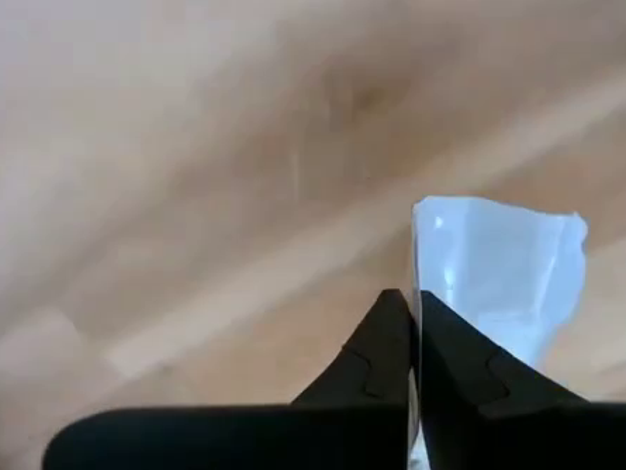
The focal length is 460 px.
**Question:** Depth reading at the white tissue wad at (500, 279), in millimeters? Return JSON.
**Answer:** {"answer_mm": 174}

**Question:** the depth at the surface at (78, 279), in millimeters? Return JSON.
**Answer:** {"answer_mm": 192}

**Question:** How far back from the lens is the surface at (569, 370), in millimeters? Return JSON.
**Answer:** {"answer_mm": 185}

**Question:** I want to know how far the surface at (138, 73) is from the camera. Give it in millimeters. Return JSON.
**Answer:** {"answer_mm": 165}

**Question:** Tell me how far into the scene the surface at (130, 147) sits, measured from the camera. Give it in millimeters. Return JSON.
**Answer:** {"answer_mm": 173}

